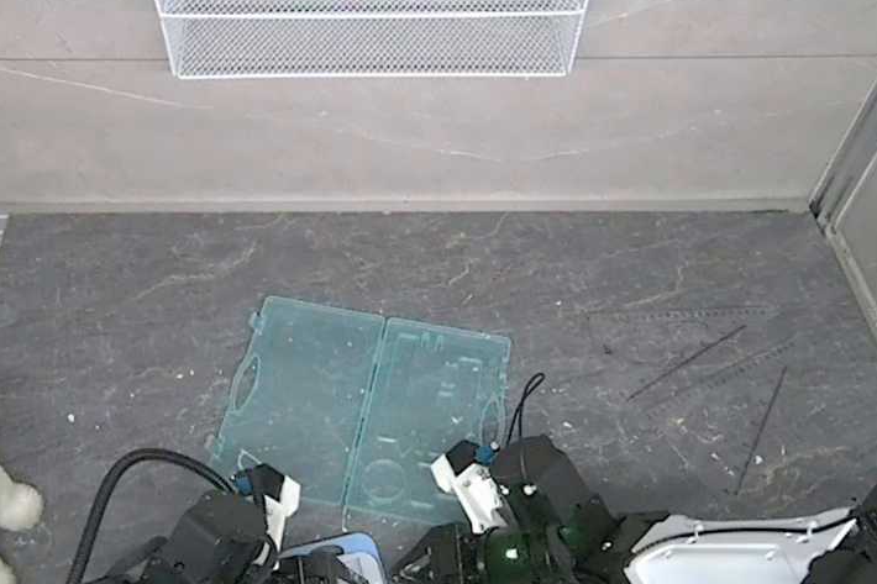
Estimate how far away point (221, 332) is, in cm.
111.2
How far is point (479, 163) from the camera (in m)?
1.215
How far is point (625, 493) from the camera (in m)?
0.978
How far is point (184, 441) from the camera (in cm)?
101.4
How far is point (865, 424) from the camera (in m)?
1.023
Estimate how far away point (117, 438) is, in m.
1.009
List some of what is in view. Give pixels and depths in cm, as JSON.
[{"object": "clear plastic triangle ruler", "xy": [713, 405], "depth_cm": 104.1}, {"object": "white wire mesh basket", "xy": [435, 6], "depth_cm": 90.1}]
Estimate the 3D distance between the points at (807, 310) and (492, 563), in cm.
60.3
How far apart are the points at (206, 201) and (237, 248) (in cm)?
12.1
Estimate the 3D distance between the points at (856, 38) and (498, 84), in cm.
42.2
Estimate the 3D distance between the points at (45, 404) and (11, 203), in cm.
36.0
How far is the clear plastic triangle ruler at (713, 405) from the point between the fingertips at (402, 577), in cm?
43.1
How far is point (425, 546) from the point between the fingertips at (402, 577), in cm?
6.5
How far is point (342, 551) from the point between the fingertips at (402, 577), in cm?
7.0
